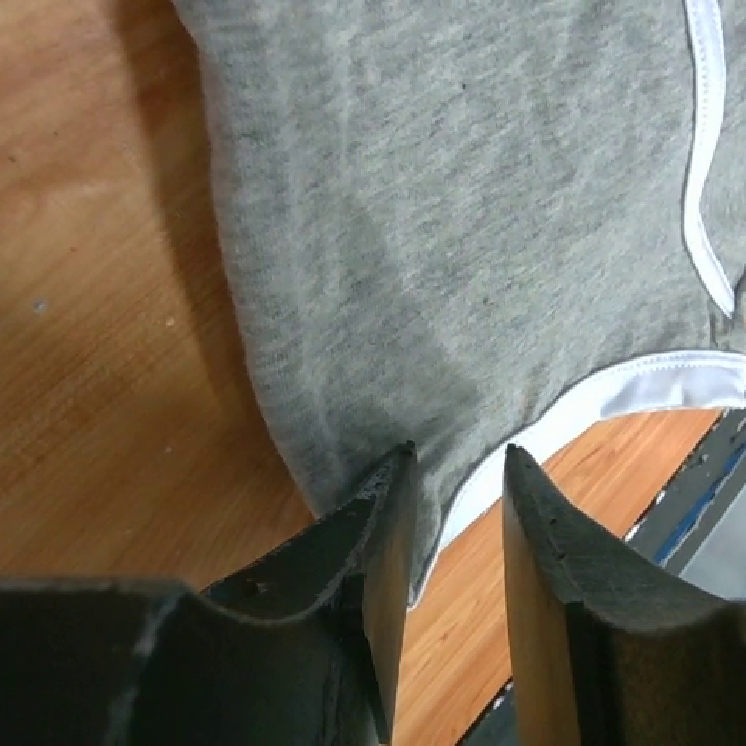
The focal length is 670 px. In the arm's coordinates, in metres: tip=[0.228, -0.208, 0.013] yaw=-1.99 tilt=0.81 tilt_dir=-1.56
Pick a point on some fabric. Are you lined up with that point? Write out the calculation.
Fabric: at (485, 303)
Spot straight below the gripper: (436, 443)
Error right in the image ≈ 0.013 m
Error up in the image ≈ 0.032 m
Image right, in the arm's axes = (cos(yaw), sin(yaw)) = (cos(-1.99), sin(-1.99)) = (-0.407, -0.913)
Image up, in the arm's axes = (-sin(yaw), cos(yaw)) = (0.913, -0.407)
Move = error right × image right + error up × image up = 0.013 × (-0.407, -0.913) + 0.032 × (0.913, -0.407) = (0.024, -0.025) m
Goal = tip + move = (0.228, -0.208) + (0.024, -0.025) = (0.252, -0.233) m
Length of the move = √(0.024² + (-0.025)²) = 0.035 m
Lined up (within 0.02 m)? 0.035 ≥ 0.02, so no
